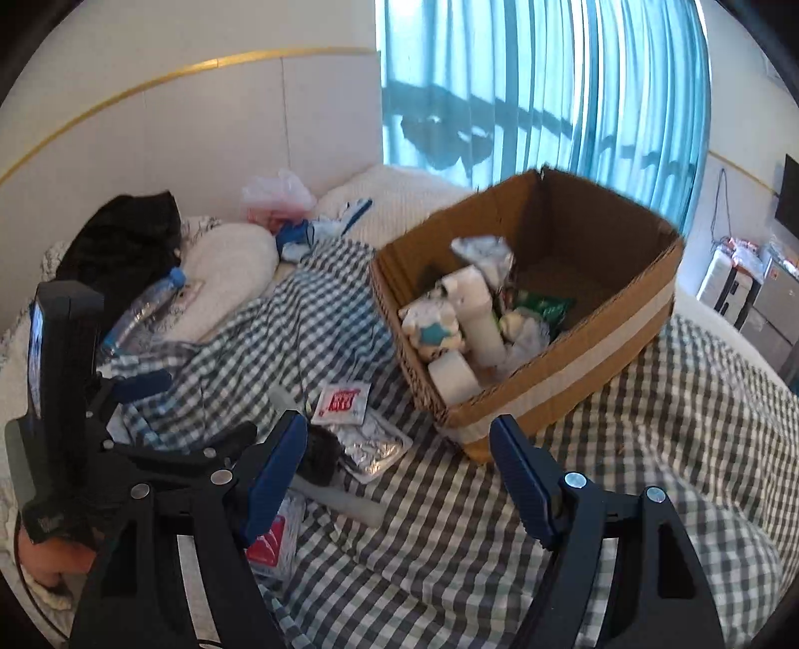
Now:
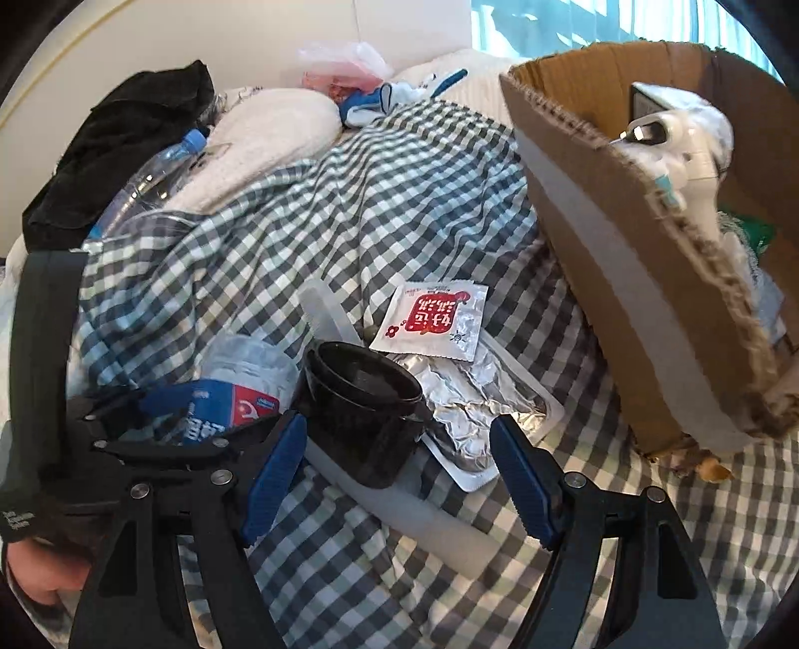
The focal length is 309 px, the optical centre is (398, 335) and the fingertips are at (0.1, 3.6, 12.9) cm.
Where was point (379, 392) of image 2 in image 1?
[316, 440]
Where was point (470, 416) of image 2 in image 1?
[362, 449]
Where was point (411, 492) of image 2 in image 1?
[339, 489]
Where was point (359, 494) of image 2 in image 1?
[313, 493]
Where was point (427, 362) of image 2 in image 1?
[340, 426]
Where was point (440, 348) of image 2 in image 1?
[346, 419]
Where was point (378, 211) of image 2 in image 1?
[308, 342]
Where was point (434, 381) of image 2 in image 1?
[344, 435]
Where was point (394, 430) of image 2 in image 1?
[325, 459]
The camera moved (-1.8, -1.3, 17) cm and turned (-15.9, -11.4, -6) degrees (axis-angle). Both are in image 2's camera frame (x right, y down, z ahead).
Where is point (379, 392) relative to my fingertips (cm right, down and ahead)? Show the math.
Match in image 1: (316, 440)
Lens distortion: too large to triangulate
Estimated depth ≈ 14.0 cm
Right of the camera = (x − centre x) × depth ÷ focal length = (379 − 398) × 14.0 ÷ 309 = -0.9 cm
Down from the camera = (y − centre y) × depth ÷ focal length = (392 − 335) × 14.0 ÷ 309 = 2.6 cm
Offset = (right, down, depth) − fingertips = (-0.9, 2.6, 14.0) − (0.1, 3.6, 12.9) = (-1.0, -1.0, 1.1) cm
Between the fingers? maybe
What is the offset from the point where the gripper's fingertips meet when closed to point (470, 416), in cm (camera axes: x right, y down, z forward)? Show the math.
Match in image 1: (362, 449)
Lens distortion: too large to triangulate
Estimated depth ≈ 14.9 cm
Right of the camera ≈ 3.6 cm
Down from the camera ≈ 4.1 cm
Offset = (right, down, depth) − fingertips = (3.6, 4.1, 14.9) − (0.1, 3.6, 12.9) = (3.5, 0.5, 2.0) cm
Between the fingers? no
